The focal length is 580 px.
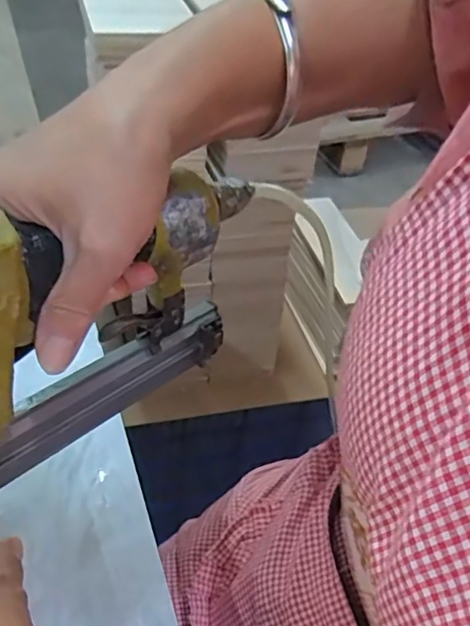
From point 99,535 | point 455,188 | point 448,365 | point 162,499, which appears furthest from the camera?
point 162,499

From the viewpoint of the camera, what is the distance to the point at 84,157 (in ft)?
0.786

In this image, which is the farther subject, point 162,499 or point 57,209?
point 162,499

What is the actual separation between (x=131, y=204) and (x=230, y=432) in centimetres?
70.1

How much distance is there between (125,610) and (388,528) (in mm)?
192

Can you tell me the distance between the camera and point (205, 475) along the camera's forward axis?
926 millimetres

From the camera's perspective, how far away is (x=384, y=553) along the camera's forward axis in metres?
0.193

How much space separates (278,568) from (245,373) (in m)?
0.485

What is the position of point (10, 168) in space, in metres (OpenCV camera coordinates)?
(-0.092, -0.055, 0.247)

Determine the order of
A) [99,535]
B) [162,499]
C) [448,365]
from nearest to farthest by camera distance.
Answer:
[448,365] < [99,535] < [162,499]

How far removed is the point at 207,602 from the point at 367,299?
27.1cm

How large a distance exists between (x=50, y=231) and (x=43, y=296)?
2.7 centimetres

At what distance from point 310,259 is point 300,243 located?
2.6 centimetres

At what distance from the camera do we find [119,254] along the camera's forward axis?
0.251 m

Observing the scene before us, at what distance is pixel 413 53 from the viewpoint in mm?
333

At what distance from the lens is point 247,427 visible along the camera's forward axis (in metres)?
0.916

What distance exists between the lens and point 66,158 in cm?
24.2

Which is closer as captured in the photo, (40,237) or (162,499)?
(40,237)

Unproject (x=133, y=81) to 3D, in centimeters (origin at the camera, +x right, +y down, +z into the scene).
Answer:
(-4.3, -8.8, 25.6)

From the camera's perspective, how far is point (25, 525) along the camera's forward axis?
341mm

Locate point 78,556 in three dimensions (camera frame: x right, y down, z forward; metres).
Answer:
(-0.097, 0.152, 0.329)

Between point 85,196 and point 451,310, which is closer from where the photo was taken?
point 451,310

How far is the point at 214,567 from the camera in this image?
40.3 cm
